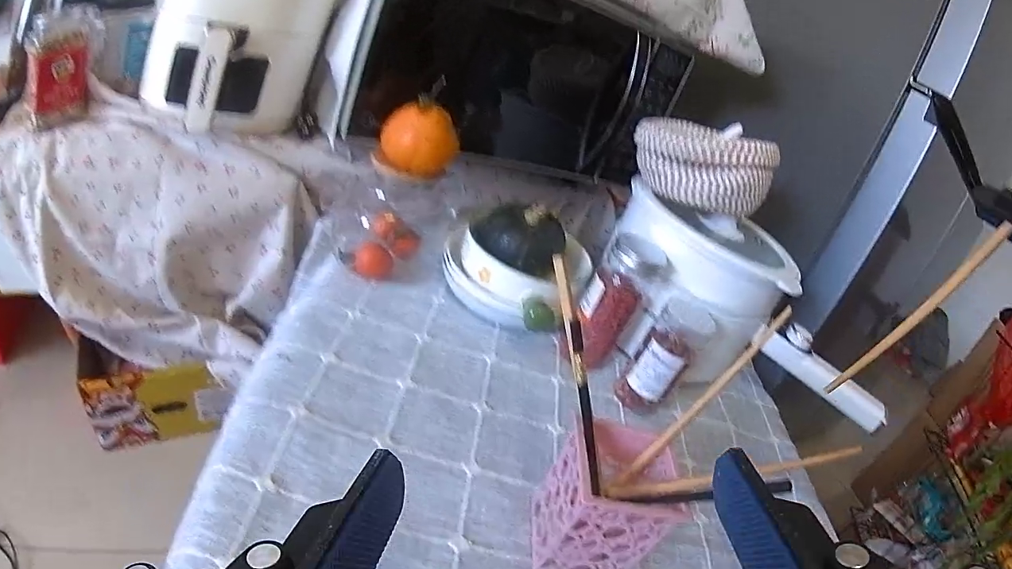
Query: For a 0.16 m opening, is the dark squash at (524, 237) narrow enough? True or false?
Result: true
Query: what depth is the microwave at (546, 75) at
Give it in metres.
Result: about 0.568 m
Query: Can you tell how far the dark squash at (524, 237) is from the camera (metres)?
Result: about 0.527 m
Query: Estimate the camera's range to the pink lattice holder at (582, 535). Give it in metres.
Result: about 0.298 m
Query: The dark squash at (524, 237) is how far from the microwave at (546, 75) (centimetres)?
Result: about 23.0 cm
